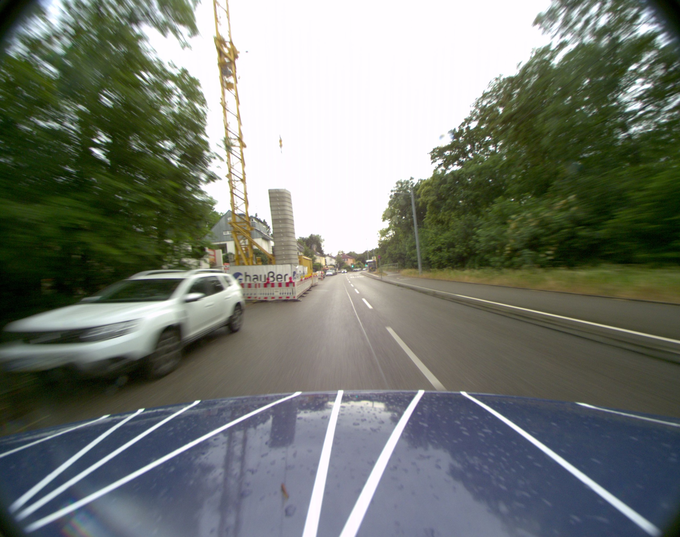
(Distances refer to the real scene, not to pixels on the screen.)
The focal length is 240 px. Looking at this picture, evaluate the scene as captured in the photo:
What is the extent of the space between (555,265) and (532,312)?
6.39 m

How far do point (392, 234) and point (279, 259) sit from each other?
56.3 meters

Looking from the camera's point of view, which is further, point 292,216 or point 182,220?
point 292,216

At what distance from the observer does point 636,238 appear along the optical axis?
26.7 feet

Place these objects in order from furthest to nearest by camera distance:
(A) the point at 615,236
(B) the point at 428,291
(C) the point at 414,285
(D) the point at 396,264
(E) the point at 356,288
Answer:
1. (D) the point at 396,264
2. (E) the point at 356,288
3. (C) the point at 414,285
4. (B) the point at 428,291
5. (A) the point at 615,236

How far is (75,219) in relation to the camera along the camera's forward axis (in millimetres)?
5410

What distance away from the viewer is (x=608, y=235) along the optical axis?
28.0ft

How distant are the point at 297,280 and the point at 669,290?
44.0 ft

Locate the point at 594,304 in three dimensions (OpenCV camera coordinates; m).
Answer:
(7.06, 0.93, 6.65)

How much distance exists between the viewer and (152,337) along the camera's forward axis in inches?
135

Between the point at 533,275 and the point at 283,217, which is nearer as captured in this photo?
the point at 533,275

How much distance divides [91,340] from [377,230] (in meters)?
70.0

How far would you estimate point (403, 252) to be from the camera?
34629mm

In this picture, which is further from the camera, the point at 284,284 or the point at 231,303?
the point at 284,284

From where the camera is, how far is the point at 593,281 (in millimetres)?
7700

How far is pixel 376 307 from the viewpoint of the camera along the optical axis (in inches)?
384

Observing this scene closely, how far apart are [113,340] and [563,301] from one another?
10805mm

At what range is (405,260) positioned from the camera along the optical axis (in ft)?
133

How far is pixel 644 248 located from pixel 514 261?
15.7 ft

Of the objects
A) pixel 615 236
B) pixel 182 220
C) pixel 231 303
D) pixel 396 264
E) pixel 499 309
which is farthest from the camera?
pixel 396 264

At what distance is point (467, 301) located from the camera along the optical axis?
29.8 feet

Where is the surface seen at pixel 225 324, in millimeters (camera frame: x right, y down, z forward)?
(-2809, 1289, 5774)

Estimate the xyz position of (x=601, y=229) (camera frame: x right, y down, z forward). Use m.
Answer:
(10.33, -1.64, 9.49)
